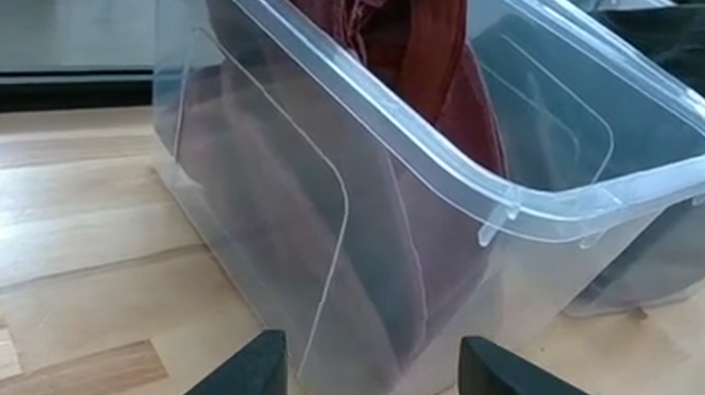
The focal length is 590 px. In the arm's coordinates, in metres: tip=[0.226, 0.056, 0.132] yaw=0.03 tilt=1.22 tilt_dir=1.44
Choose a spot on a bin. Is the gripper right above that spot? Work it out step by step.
Bin: pixel (392, 252)
Where the gripper would land: below the image
Error right in the image ≈ 0.032 m
Error up in the image ≈ 0.088 m
Image right, in the arm's axes = (cos(yaw), sin(yaw)) = (cos(0.03), sin(0.03)) = (1.000, 0.030)
Image up, in the arm's axes = (-sin(yaw), cos(yaw)) = (-0.030, 1.000)
Move = error right · image right + error up · image up = 0.032 · (1.000, 0.030) + 0.088 · (-0.030, 1.000) = (0.029, 0.089) m
New position = tip + move = (0.226, 0.056) + (0.029, 0.089) = (0.255, 0.145) m
Length of the move = √(0.029² + 0.089²) = 0.094 m
Lined up (within 0.02 m)? 0.094 ≥ 0.02, so no
